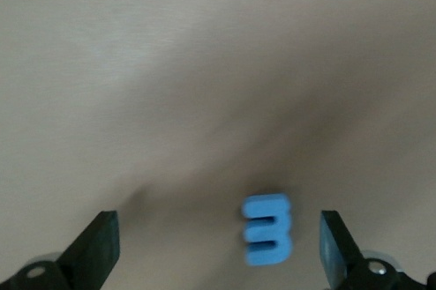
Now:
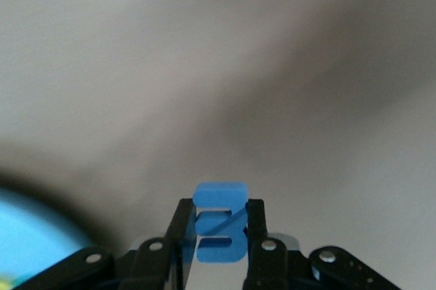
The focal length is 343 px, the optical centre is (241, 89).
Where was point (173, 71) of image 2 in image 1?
[50, 195]
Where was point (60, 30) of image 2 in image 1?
out of view
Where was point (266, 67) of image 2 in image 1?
[150, 186]
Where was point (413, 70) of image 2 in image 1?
[300, 183]
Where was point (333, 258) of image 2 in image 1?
on the gripper
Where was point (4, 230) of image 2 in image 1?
out of view
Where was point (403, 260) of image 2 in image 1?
out of view
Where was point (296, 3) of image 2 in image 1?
[176, 121]
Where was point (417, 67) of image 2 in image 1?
[304, 180]
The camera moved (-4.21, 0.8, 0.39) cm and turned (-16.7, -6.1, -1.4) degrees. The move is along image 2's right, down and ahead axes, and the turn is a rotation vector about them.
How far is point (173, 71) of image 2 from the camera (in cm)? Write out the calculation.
Same point in image 1: (50, 195)
Lens distortion: small
Without the rotation = (50, 195) rotated by (16.7, 6.1, 1.4) degrees = (101, 85)
Shift in x = 101 - 173 = -72 px
Pixels from centre = 101 - 241 = -140 px
Depth = (focal length * move right - pixels from centre * move ahead) / shift = (343 * (-4.21) - (-140) * 0.39) / (-72) = (-1444.03 - (-54.6)) / (-72) = -1389.43 / (-72) = 19.3 cm
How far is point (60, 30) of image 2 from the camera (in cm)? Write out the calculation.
Same point in image 1: out of view, so can't triangulate
Depth by eye ≈ 18.1 cm
